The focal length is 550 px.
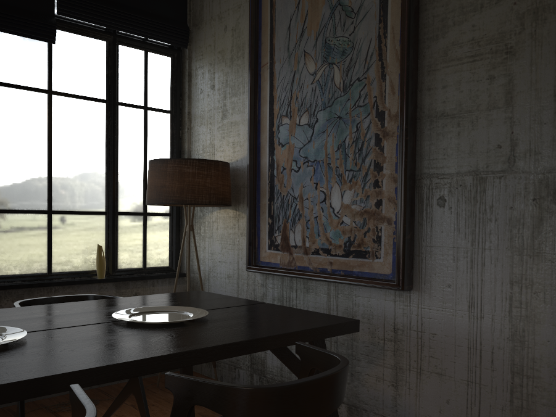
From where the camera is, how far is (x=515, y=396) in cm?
308

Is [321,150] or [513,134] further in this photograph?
[321,150]

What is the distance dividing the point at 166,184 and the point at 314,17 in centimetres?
178

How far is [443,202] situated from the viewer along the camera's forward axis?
347cm

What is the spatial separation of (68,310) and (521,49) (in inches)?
120

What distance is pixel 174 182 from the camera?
14.9 feet

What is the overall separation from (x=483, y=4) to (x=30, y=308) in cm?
329

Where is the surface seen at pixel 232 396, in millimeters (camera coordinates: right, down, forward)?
(-158, 648, 1861)

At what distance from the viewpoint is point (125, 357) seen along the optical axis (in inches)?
85.9

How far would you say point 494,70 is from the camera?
326 centimetres

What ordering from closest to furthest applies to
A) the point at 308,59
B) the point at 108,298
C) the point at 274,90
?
1. the point at 108,298
2. the point at 308,59
3. the point at 274,90

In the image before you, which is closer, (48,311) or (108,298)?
(48,311)

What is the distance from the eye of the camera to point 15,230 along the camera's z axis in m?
4.61

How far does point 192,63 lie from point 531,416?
14.4 feet

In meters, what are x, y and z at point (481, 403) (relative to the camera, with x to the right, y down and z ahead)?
(1.23, 1.18, 3.24)

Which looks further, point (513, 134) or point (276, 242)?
point (276, 242)

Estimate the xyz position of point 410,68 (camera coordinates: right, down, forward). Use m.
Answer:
(0.86, -0.91, 3.58)

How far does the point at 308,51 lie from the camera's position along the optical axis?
433cm

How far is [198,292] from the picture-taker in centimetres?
412

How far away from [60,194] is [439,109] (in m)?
3.28

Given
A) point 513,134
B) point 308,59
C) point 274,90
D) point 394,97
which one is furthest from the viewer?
point 274,90

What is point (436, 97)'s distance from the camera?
139 inches

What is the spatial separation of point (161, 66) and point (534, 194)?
12.6ft
